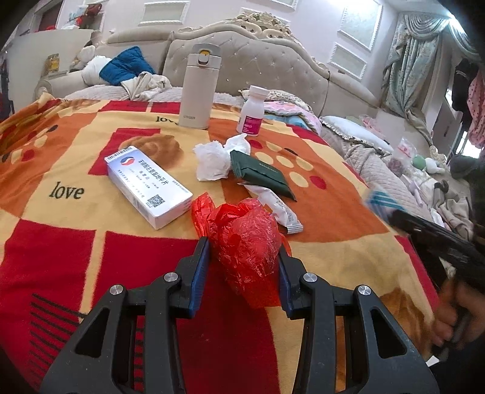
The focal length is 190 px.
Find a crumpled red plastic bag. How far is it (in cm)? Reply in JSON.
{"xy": [247, 242], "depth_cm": 10.0}
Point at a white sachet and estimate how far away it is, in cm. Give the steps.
Location: (277, 209)
Edge pixels: (256, 185), (299, 232)
Size in the image = sqrt((299 - 256)^2 + (232 - 185)^2) = 64 px
Physical size ≈ 7.2 cm
Depth = focal length * physical size / size in the image = 190 * 7.2 / 64 = 21.4 cm
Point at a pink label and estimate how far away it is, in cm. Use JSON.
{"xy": [252, 125], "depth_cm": 36.6}
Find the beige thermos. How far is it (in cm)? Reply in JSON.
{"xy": [198, 88], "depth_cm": 29.2}
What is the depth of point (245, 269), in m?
0.10
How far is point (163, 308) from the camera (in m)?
0.06
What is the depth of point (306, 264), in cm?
16.3
